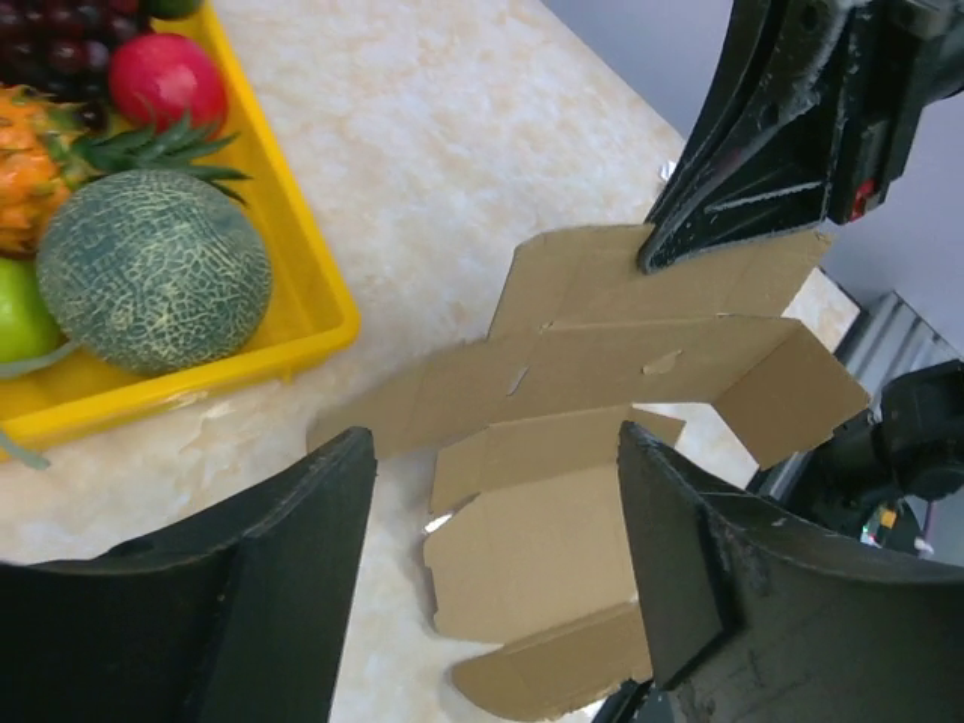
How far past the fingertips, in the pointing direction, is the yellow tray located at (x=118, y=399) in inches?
4.0 inches
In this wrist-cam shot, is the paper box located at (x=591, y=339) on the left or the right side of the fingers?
right
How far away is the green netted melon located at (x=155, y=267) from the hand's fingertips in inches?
9.1 inches
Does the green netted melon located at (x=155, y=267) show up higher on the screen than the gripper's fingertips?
yes
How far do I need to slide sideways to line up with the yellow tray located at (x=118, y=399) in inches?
left 7.9 inches
